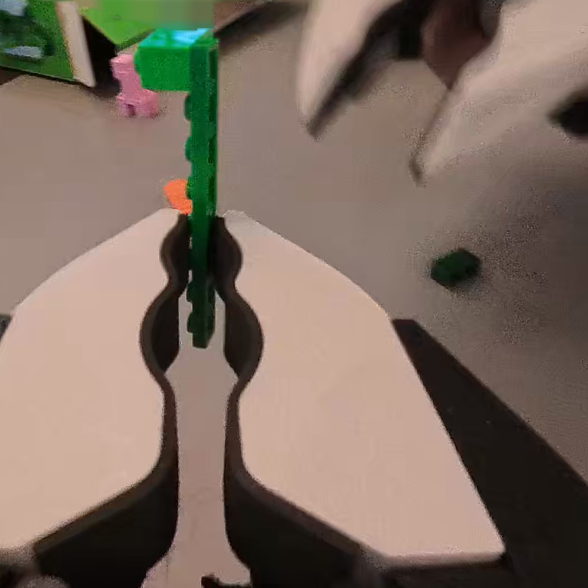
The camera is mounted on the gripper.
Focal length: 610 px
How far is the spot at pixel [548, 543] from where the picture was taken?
7.1 centimeters
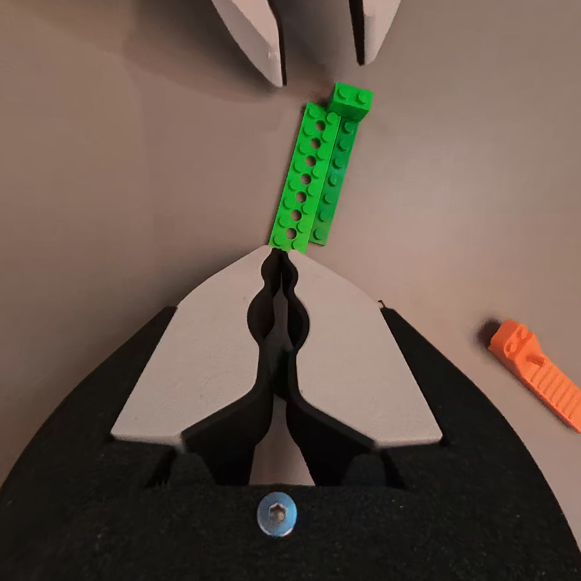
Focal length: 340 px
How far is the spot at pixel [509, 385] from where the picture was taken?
16.8 centimeters
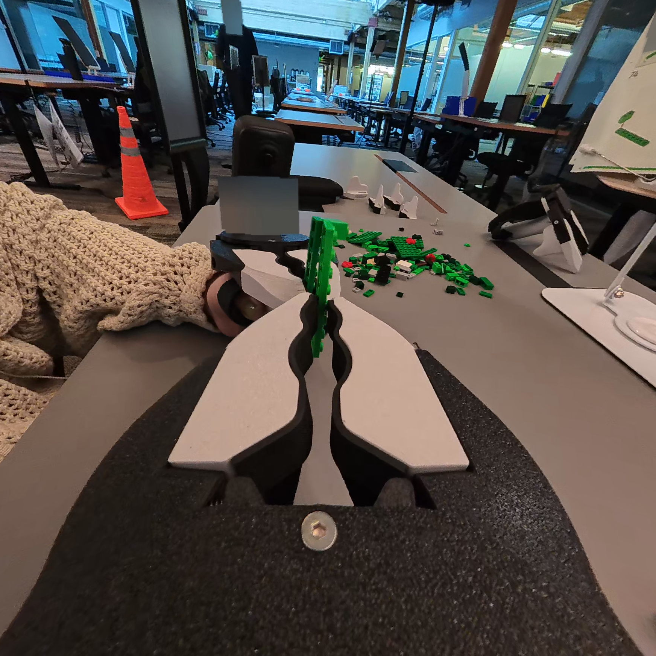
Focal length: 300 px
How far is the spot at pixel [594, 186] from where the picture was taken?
398.3 centimeters
